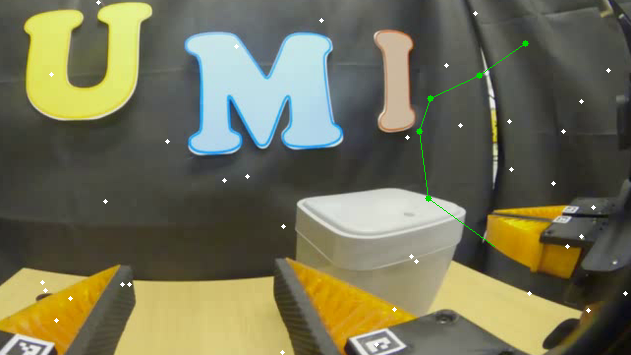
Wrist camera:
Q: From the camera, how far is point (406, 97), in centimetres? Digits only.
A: 67
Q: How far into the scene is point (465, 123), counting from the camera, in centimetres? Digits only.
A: 75
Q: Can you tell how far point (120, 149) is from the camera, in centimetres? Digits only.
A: 47
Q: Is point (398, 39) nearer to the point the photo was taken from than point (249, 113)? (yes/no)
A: no
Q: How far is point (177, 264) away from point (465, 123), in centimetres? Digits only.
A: 76
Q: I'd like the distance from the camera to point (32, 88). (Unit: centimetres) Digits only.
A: 37
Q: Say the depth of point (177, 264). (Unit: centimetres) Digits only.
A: 54
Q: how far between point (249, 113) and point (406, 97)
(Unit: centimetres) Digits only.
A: 36
